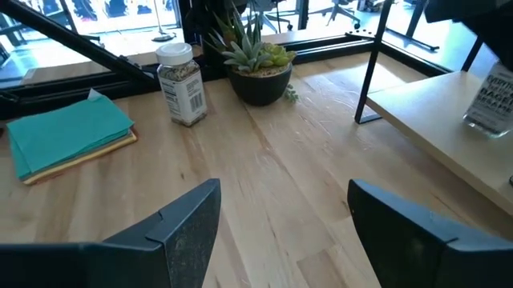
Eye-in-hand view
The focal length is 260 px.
Suppose something hits the white lid on the side opposite the potted plant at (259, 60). Does the white lid move left or right in the image?

right

If you cropped inward from the right edge of this photo, which would be cut off first, the potted plant or the white-lidded spice jar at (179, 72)?

the potted plant

Nudging the white lid sideways with fingers on its left side in the camera's view: toward the gripper or away from the gripper?

toward the gripper

